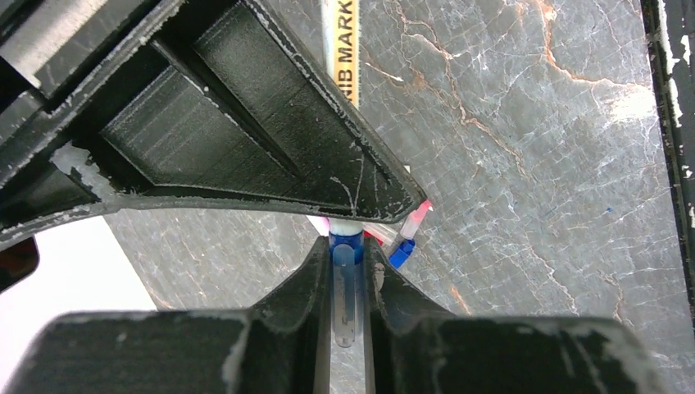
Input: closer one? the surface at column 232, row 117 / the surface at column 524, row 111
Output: The surface at column 232, row 117 is nearer the lens.
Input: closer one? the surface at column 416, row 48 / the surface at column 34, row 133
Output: The surface at column 34, row 133 is nearer the lens.
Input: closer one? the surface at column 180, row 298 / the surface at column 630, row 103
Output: The surface at column 630, row 103 is nearer the lens.
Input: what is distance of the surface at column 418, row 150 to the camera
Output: Looks like 291 millimeters.
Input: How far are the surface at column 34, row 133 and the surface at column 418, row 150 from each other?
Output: It comes to 248 millimeters.
